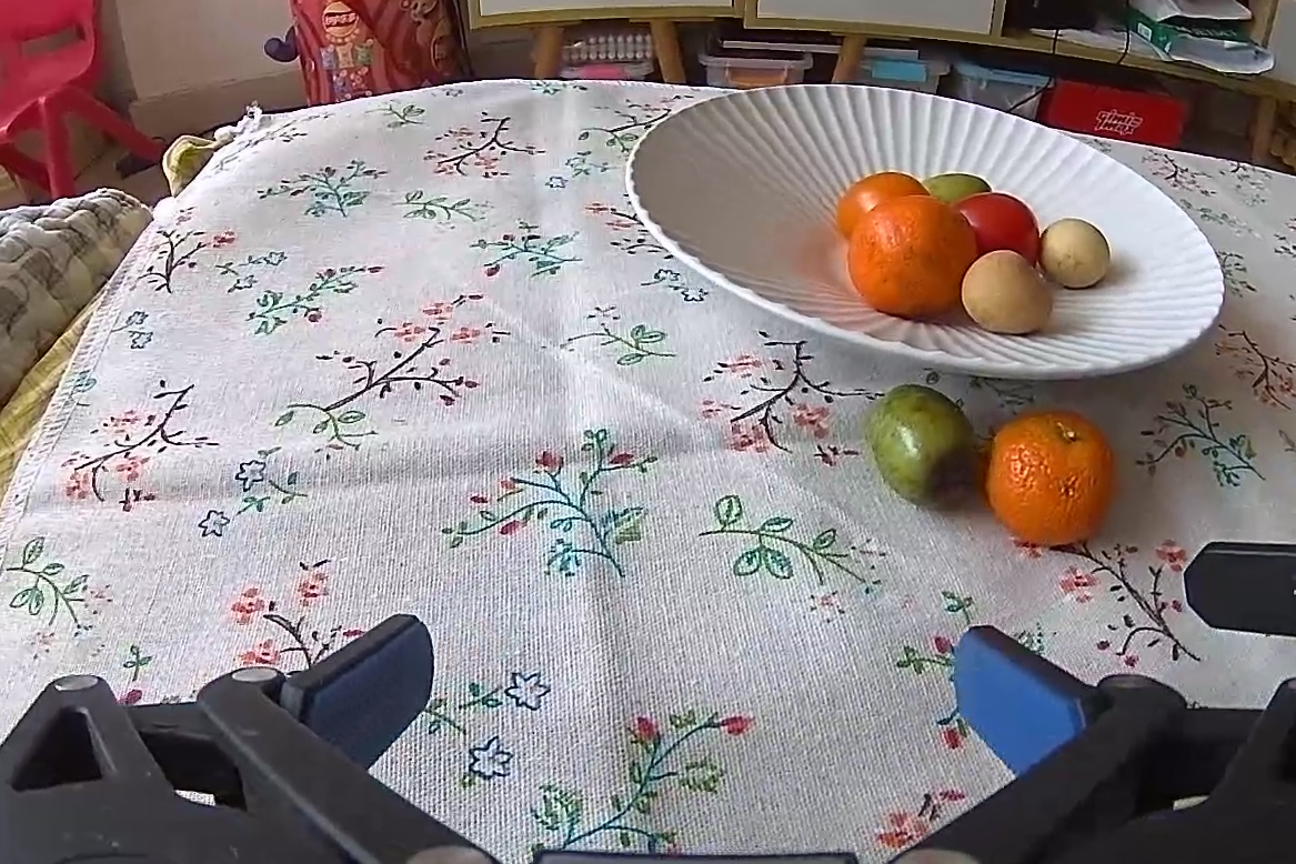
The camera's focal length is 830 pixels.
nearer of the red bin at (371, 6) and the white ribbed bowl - the white ribbed bowl
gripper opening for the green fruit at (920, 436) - 26 millimeters
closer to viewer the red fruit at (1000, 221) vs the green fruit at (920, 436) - the green fruit
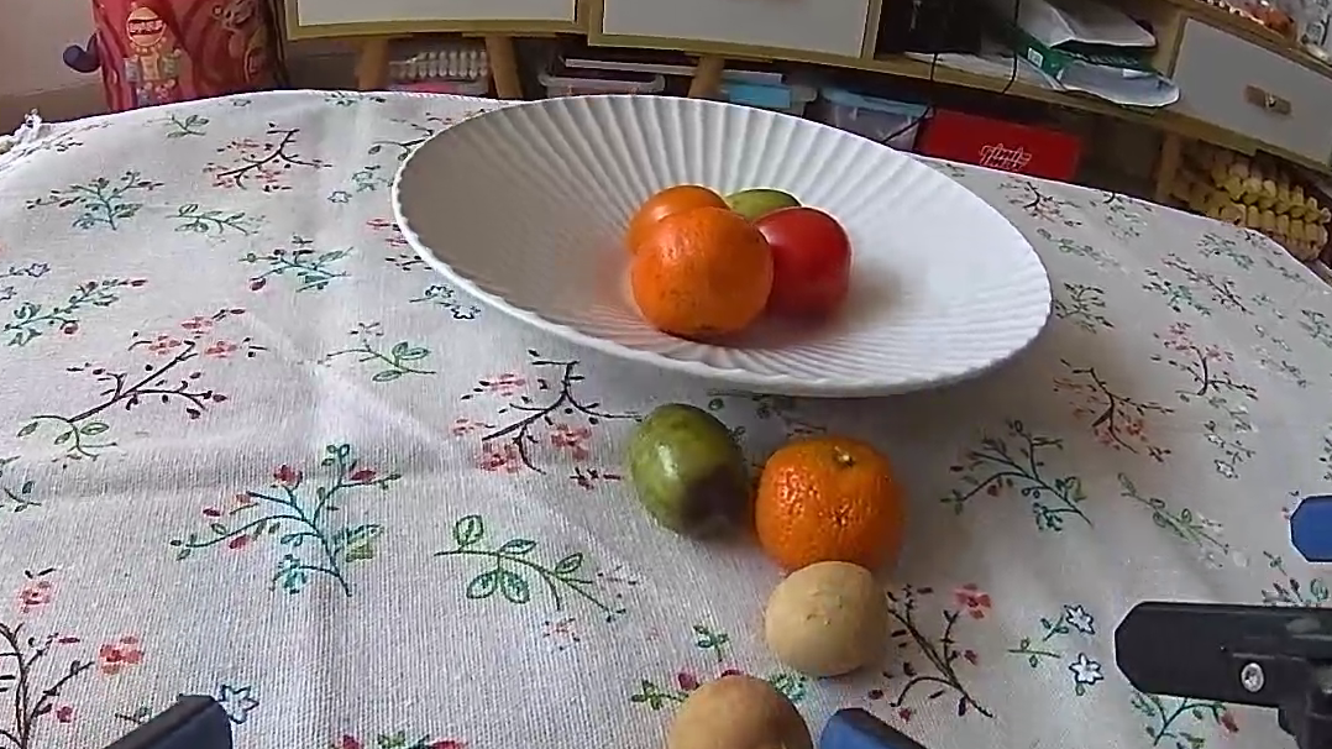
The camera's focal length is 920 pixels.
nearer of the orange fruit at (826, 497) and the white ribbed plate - the orange fruit
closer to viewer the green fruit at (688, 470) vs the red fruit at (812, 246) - the green fruit
